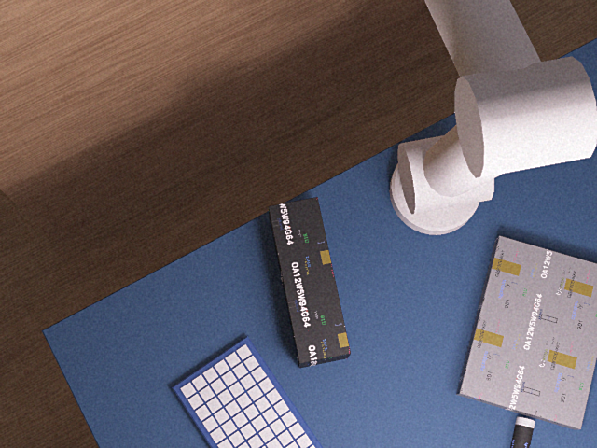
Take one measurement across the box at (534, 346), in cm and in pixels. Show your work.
True size: about 23.8 cm
Endpoints: (518, 412), (558, 253)
Size in the image = sqrt((558 - 518)^2 + (412 - 253)^2) = 164 px
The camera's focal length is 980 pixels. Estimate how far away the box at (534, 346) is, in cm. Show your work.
Depth = focal length * true size / size in the image = 980 * 23.8 / 164 = 142.2 cm
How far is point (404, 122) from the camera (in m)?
2.380
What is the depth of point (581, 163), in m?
1.488
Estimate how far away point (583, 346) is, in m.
1.391
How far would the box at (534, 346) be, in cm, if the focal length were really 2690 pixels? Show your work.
Depth = focal length * true size / size in the image = 2690 * 23.8 / 164 = 390.4 cm
